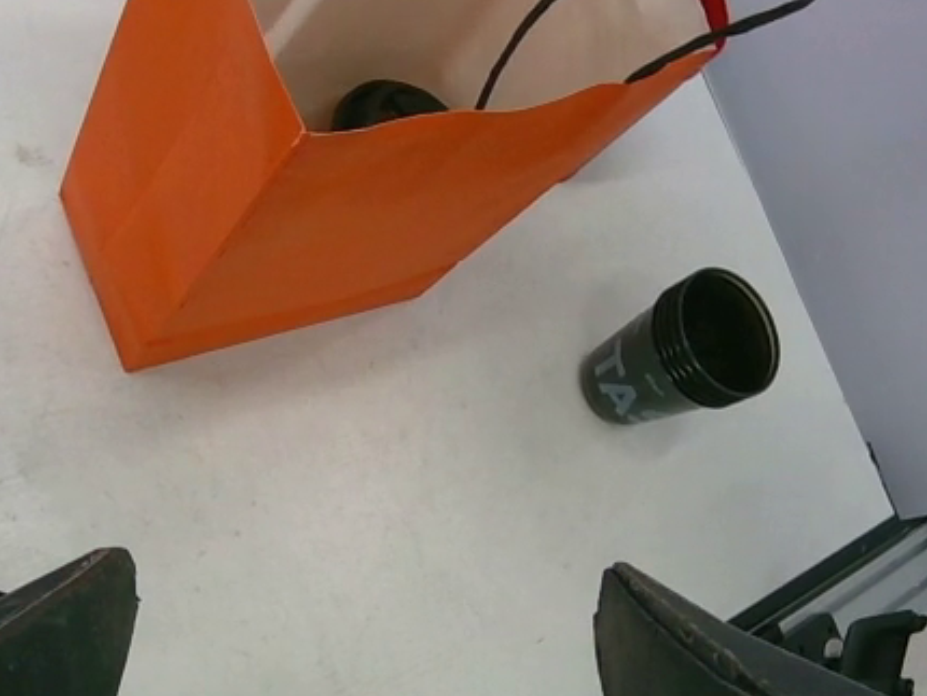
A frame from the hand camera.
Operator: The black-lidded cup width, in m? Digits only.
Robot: 0.074
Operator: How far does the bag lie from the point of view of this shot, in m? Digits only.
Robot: 0.308
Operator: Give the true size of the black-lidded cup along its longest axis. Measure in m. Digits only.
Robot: 0.132
